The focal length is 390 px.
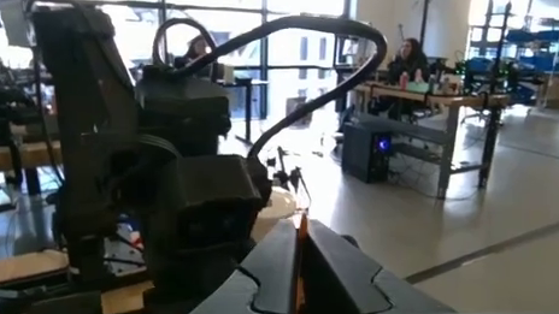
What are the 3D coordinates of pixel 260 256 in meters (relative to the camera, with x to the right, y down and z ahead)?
(-0.004, 0.021, 0.080)

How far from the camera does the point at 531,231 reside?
108.24 inches

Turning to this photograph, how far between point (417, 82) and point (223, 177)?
3.689m

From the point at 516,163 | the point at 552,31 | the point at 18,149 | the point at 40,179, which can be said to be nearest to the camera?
the point at 18,149

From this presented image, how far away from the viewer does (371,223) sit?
288.0 centimetres

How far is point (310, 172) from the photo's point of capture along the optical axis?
402.2 cm

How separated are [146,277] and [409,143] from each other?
346.5 cm

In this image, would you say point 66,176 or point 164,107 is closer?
point 164,107

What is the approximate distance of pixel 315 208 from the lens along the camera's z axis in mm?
3123

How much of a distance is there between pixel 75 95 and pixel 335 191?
314.9cm

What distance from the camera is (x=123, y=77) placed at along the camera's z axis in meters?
0.372

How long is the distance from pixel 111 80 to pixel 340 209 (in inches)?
112.13

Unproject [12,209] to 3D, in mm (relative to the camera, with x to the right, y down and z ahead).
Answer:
(-1806, 358, 2572)

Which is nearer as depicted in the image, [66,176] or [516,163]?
[66,176]

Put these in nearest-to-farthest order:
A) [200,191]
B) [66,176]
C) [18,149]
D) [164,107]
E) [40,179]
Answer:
[200,191], [164,107], [66,176], [18,149], [40,179]

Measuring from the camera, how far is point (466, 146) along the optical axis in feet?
12.722

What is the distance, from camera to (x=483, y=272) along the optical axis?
2.254 metres

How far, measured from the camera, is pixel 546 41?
5514mm

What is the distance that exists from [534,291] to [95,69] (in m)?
2.434

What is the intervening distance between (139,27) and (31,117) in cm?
324.1

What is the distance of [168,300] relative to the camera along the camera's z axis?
0.208 metres

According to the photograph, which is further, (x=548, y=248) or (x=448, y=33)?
(x=448, y=33)

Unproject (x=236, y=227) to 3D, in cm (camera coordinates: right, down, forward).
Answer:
(-2.4, 4.0, 21.8)
